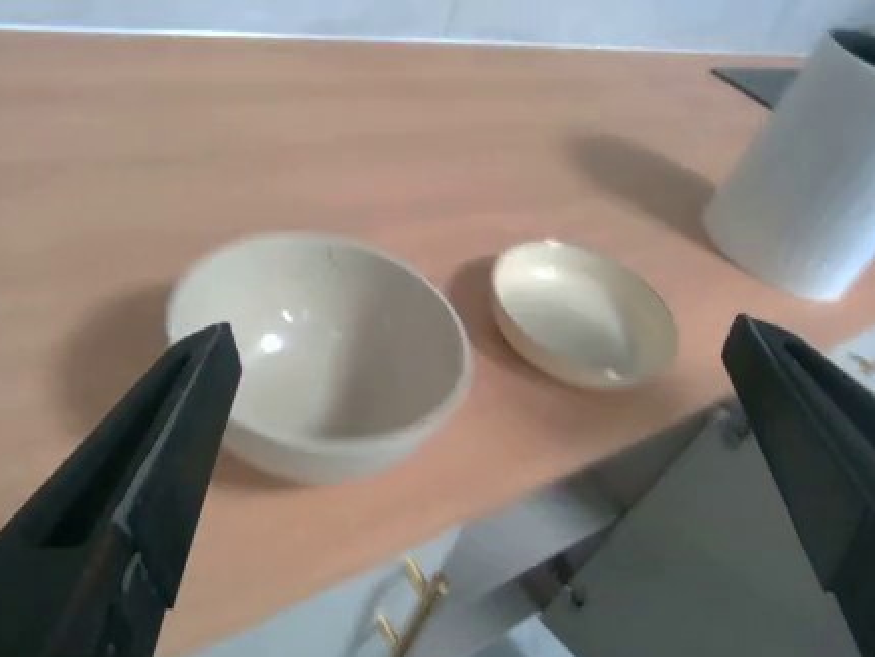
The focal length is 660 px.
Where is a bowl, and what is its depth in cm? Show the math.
Pixel: (585, 320)
Endpoints: (494, 274), (669, 361)
Size in pixels = sqrt((669 - 494)**2 + (361 - 274)**2) = 195 px
Physical size ~ 13.3 cm
Depth = focal length * physical size / size in pixels = 660 * 13.3 / 195 = 45.0 cm
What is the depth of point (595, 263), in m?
0.510
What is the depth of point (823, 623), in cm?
68.7
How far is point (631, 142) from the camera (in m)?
0.783
